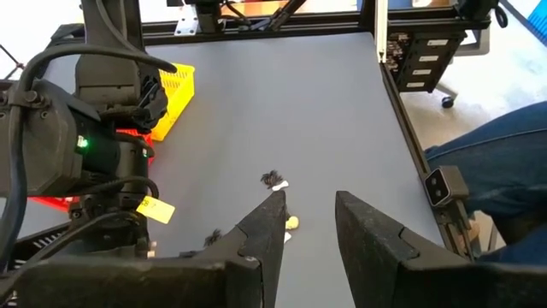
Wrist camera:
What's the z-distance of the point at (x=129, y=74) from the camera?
25 cm
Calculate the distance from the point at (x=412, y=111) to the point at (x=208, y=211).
156 cm
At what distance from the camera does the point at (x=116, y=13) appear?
25 cm
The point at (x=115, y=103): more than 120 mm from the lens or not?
yes
